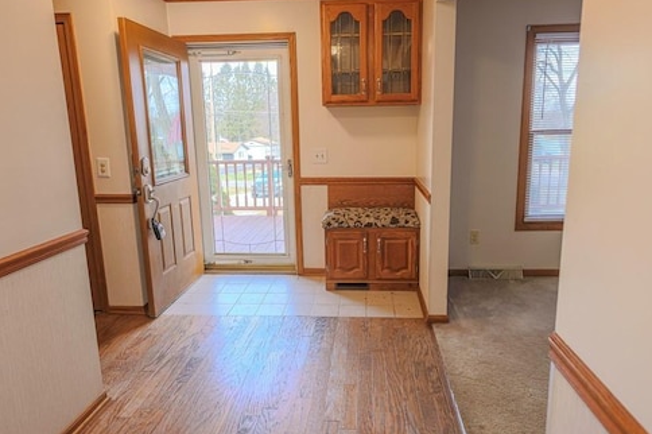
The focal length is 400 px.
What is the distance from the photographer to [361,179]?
3.46m

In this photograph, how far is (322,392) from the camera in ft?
6.76

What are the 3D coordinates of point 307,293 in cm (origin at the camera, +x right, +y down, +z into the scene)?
(-14, 61, 329)

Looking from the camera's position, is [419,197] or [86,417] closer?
[86,417]

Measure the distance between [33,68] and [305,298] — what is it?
2229mm

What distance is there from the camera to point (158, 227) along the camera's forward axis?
289 cm

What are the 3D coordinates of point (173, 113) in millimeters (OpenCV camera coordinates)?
(-1207, -822, 3236)

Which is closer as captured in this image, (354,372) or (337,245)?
(354,372)

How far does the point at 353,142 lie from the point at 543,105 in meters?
1.56

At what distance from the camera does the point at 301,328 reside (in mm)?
2717

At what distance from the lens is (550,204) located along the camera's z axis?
3.35m

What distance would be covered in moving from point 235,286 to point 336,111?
1703 millimetres

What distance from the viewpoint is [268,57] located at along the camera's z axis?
344 cm

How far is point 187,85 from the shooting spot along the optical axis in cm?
341

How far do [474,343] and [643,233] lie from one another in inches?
77.6

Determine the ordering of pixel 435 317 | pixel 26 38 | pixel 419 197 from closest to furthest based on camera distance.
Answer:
pixel 26 38 → pixel 435 317 → pixel 419 197

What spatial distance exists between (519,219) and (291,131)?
208 centimetres

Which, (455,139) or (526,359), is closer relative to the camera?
(526,359)

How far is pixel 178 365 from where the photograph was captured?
2.35m

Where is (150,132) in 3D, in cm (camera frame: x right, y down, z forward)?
(-120, -58, 282)

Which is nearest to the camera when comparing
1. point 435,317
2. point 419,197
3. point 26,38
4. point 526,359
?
point 26,38

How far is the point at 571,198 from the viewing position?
908 mm

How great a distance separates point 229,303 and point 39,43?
2064 mm
